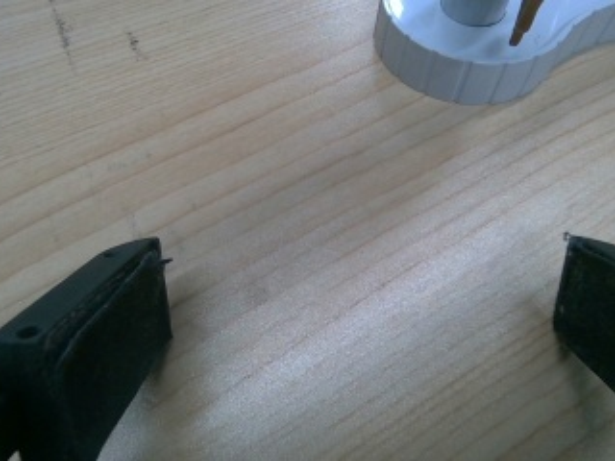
Depth to the spot at (216, 60), please.
a. 13.6 centimeters
b. 39.3 centimeters
c. 67.1 centimeters
d. 23.1 centimeters
a.
depth of the spot at (350, 304)
a. 4.9 centimeters
b. 9.8 centimeters
b.
Does the spot at (333, 312) fall at a range of less than 20 centimeters from the camera?
a. Yes
b. No
a.
what depth is the spot at (381, 331) at
a. 9.5 centimeters
b. 17.0 centimeters
a.
How far does the camera sit from the spot at (314, 314)?
a. 9.7 centimeters
b. 5.6 centimeters
c. 16.9 centimeters
a.
